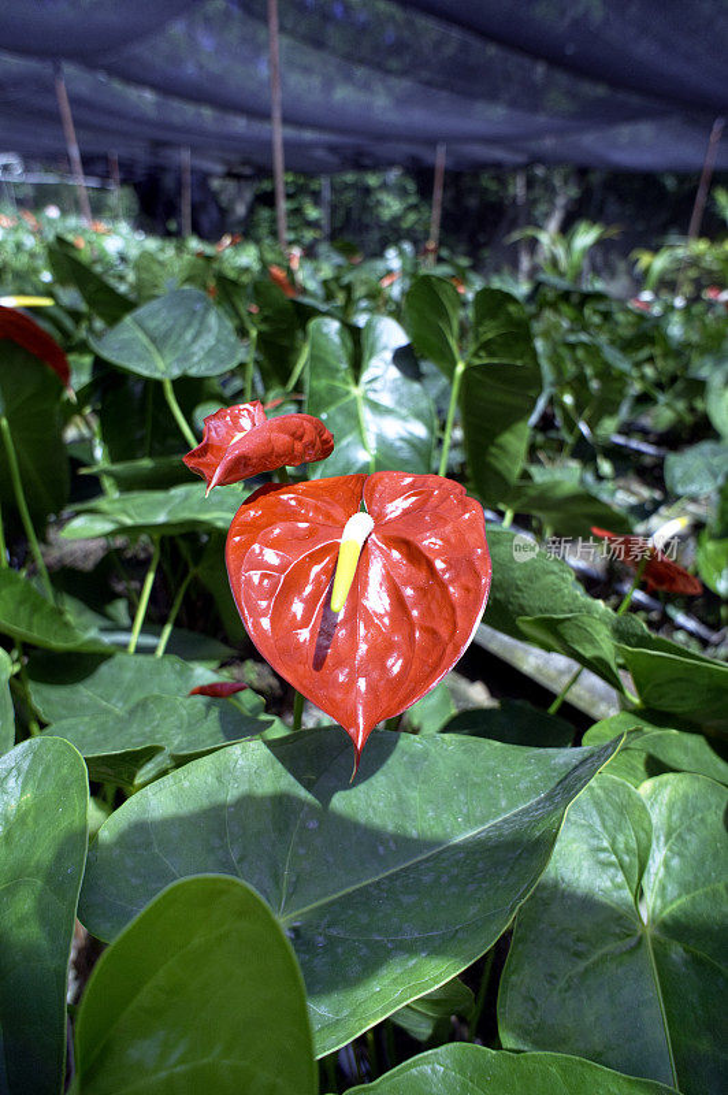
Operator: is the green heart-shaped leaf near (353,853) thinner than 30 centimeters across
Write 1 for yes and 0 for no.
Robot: 1
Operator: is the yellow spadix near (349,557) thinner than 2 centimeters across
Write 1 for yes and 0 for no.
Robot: 1
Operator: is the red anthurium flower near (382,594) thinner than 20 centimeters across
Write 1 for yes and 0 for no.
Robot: 1
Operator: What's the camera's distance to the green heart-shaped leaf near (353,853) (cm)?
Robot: 45.6 centimeters
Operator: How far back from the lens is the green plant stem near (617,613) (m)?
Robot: 0.606 meters
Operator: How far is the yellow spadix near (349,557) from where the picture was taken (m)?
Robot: 0.417 meters
